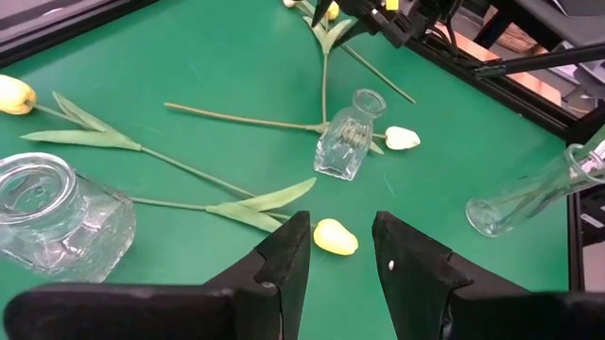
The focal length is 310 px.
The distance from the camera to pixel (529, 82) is 63 centimetres.
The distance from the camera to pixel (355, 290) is 31 centimetres.
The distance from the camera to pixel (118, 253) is 24 centimetres.
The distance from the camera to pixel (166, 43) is 42 centimetres.
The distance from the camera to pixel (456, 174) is 44 centimetres.
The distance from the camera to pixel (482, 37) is 126 centimetres.
